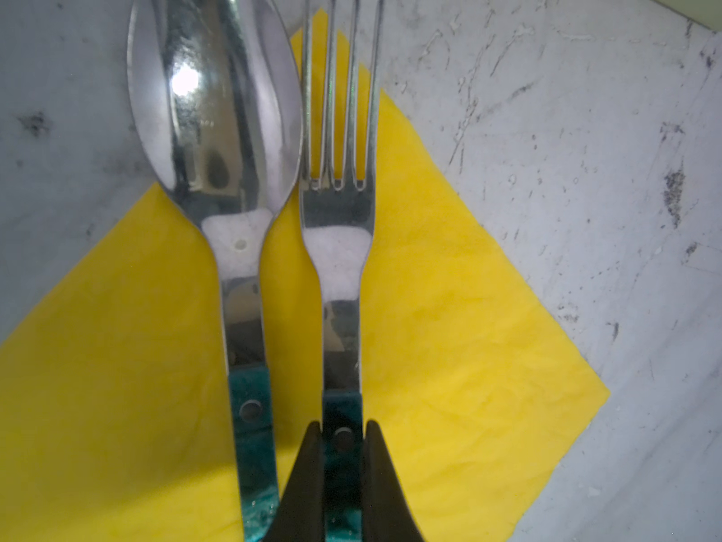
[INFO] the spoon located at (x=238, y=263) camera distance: 8.6 cm
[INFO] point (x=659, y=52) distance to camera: 14.6 cm
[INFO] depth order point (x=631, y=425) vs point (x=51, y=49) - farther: Point (x=631, y=425)
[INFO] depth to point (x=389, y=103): 10.5 cm
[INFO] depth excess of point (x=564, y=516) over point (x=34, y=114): 9.0 cm
